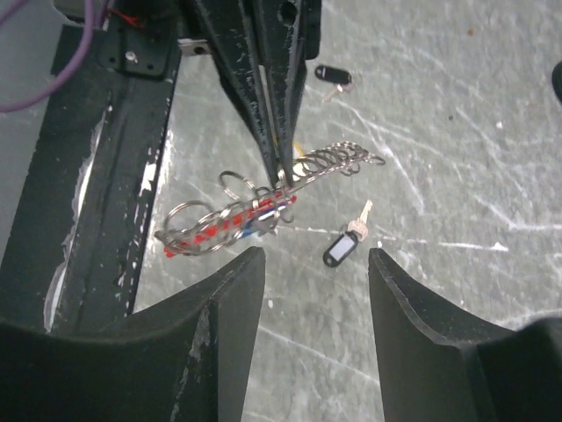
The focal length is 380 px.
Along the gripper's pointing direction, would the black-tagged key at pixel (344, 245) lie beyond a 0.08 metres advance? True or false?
true
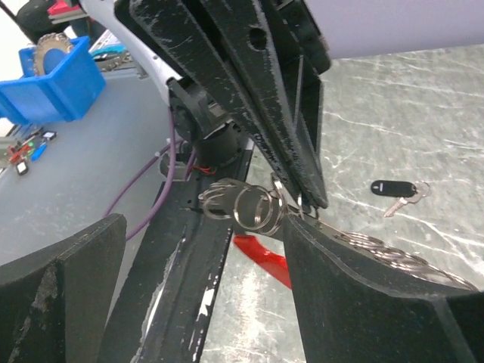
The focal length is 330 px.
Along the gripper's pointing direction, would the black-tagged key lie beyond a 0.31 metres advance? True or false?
false
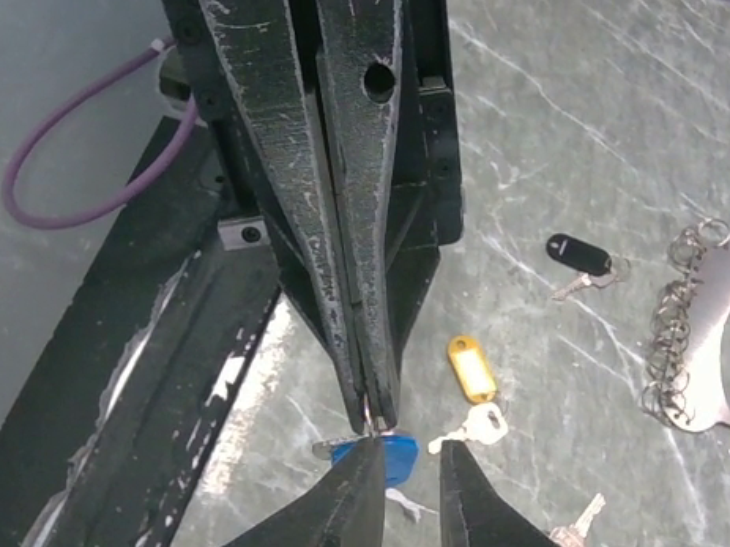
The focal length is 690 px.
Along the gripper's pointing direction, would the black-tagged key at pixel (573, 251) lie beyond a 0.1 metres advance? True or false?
true
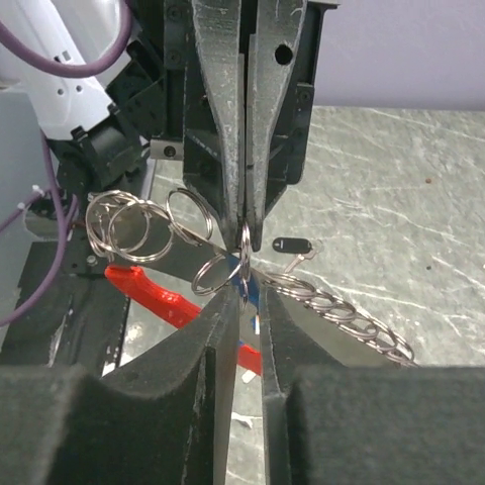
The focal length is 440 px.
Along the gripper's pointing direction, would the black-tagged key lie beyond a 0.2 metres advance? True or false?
true
